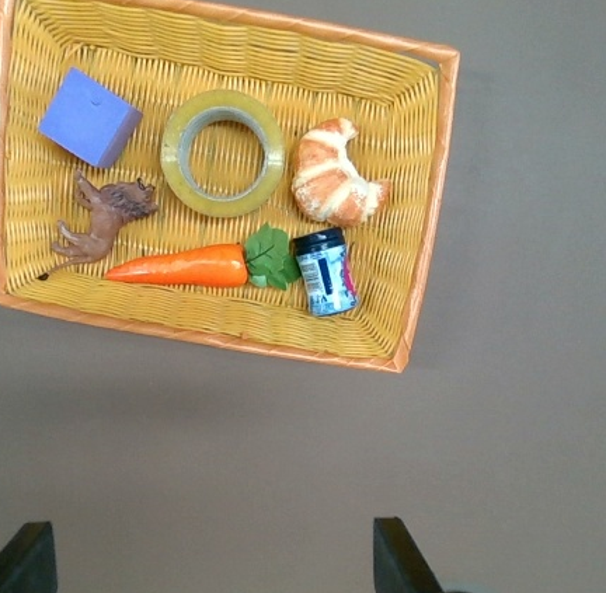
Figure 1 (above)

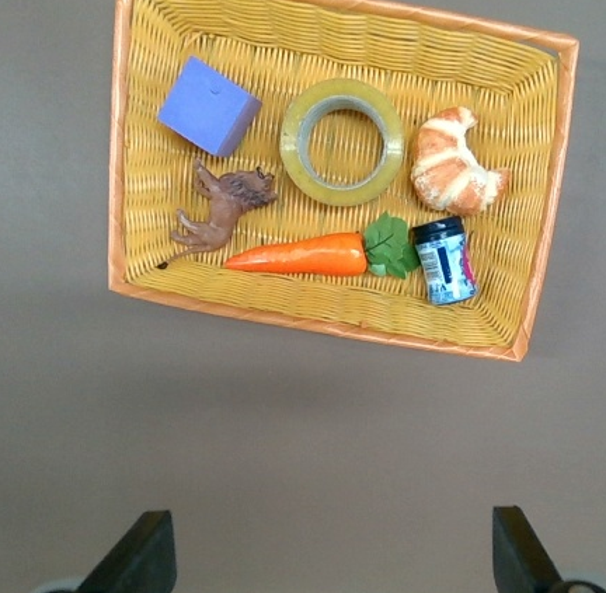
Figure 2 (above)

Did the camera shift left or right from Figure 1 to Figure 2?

left

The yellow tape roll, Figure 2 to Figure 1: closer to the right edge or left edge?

left edge

